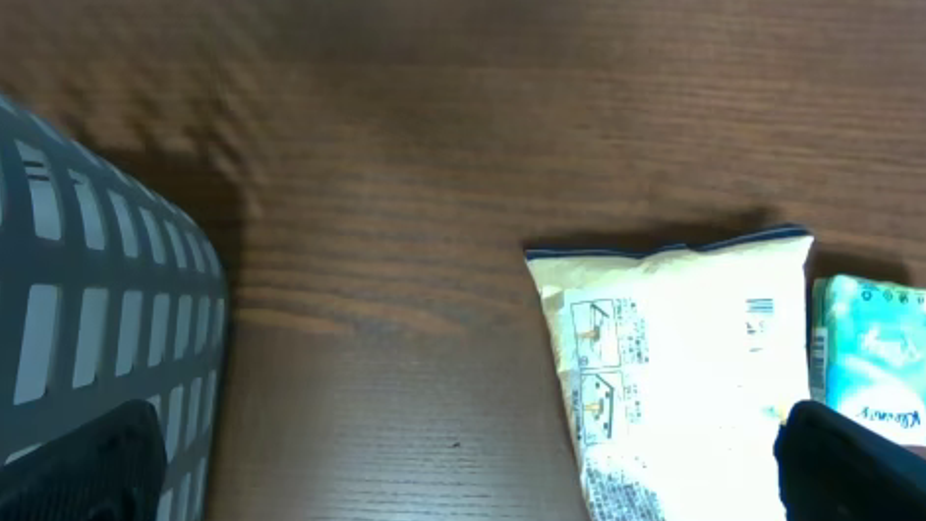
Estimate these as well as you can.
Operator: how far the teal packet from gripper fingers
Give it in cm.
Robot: about 28.1 cm
